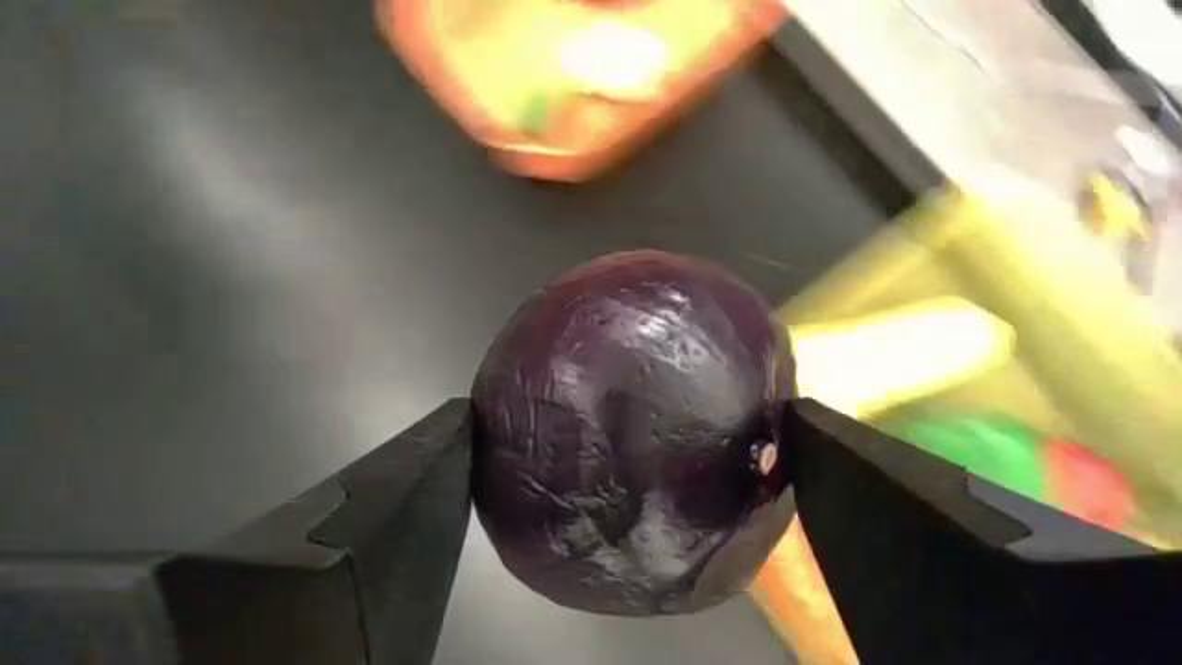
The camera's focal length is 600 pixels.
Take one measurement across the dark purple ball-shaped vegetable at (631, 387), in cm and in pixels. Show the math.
True span ≈ 6.0 cm
Opposite edges: (630, 252), (634, 616)
Apparent span = √((634 − 630)² + (616 − 252)²) = 364 px
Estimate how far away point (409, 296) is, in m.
0.29
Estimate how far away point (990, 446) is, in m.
0.22
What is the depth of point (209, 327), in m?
0.29
